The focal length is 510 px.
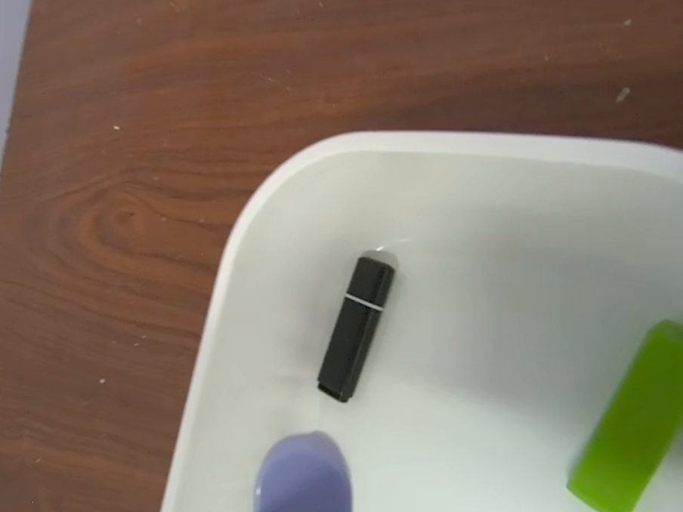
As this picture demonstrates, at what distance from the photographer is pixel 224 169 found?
29.0cm

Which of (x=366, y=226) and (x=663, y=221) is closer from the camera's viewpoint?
(x=663, y=221)

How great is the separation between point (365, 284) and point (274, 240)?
49 millimetres

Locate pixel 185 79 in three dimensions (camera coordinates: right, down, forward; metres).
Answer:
(-0.101, -0.105, 0.322)

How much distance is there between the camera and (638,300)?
0.182 m

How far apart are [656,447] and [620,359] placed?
2.7 centimetres

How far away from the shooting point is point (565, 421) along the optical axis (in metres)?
0.186

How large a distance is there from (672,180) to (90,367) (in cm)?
31.6

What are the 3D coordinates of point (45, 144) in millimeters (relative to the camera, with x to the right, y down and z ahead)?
(-244, -85, 394)

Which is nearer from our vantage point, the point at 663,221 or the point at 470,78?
the point at 663,221

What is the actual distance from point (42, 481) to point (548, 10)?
1.255ft

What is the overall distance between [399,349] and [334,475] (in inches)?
5.00

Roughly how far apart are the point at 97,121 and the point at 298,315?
0.247 metres

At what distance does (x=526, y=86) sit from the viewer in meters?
0.218

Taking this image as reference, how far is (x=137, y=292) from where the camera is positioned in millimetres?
307

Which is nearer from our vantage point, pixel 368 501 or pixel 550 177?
pixel 550 177

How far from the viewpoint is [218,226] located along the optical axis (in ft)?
0.934

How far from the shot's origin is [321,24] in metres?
0.276

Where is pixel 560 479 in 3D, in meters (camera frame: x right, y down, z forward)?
(0.074, 0.072, 0.183)

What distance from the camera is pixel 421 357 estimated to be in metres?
0.213

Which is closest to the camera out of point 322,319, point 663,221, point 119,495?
point 663,221

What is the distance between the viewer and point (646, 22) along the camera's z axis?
0.203 metres

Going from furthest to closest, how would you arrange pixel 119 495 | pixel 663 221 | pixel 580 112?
pixel 119 495, pixel 580 112, pixel 663 221
